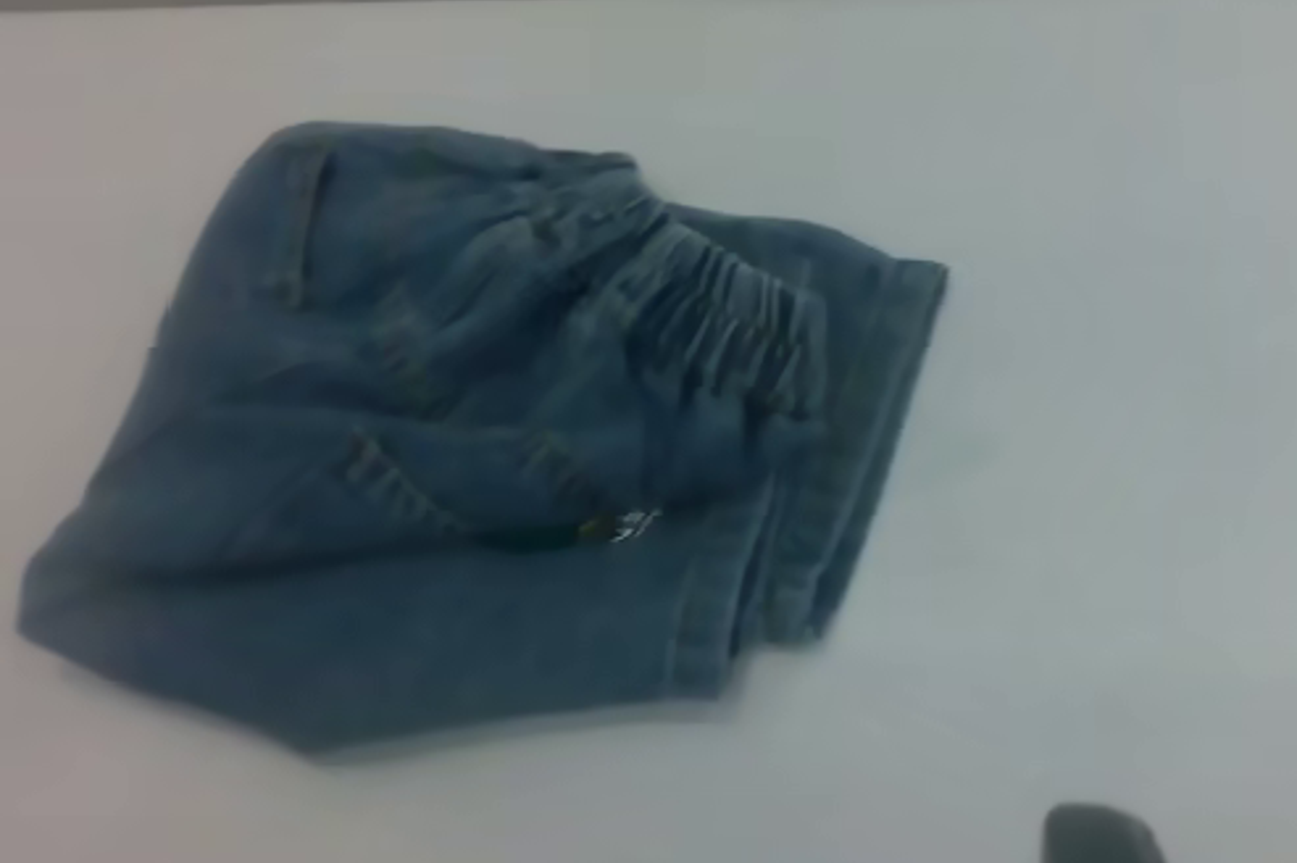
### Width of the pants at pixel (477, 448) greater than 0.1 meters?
yes

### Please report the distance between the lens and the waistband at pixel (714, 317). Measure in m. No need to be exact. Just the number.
0.53

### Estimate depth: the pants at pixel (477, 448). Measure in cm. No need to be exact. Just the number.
50

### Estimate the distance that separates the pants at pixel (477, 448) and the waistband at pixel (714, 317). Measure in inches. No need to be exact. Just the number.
3

